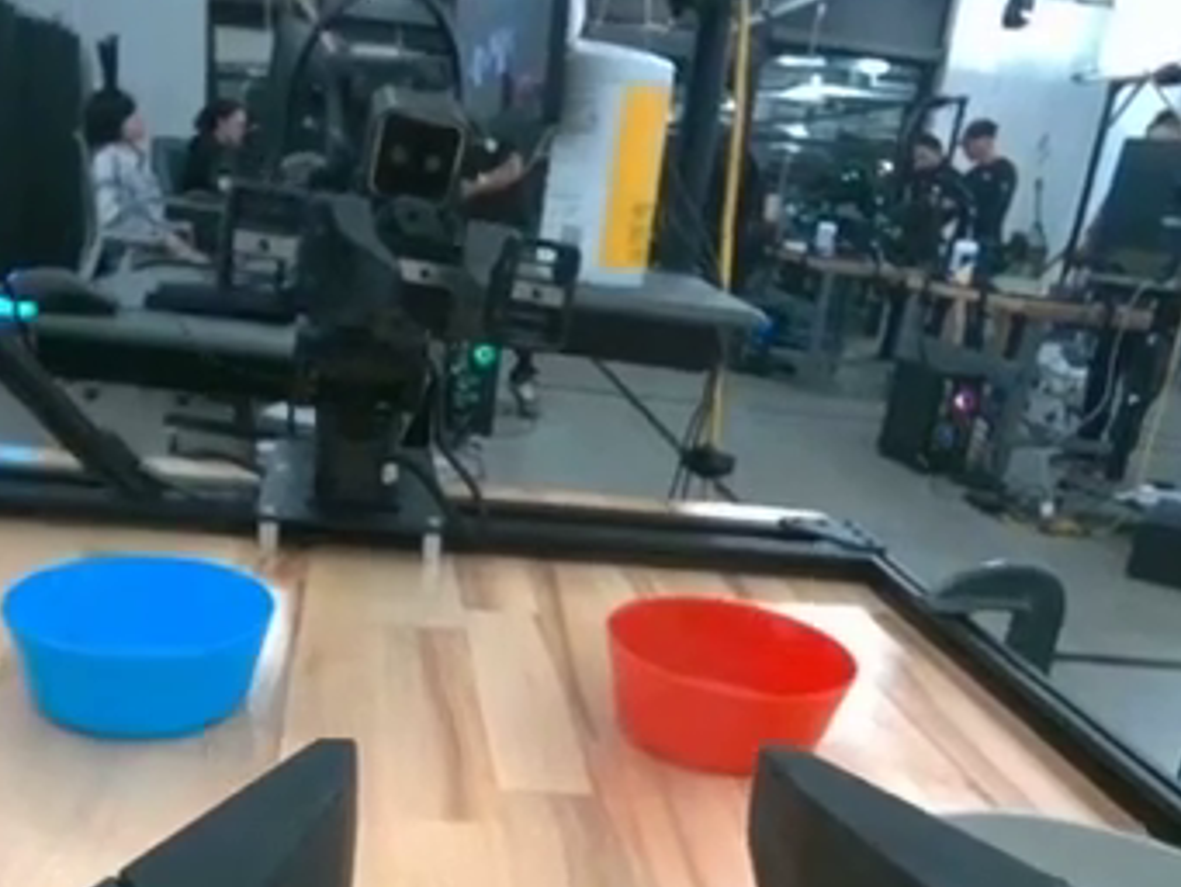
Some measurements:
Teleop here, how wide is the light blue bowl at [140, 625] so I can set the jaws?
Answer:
10.0 cm.
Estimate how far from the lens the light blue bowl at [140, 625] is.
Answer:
55.4 cm.
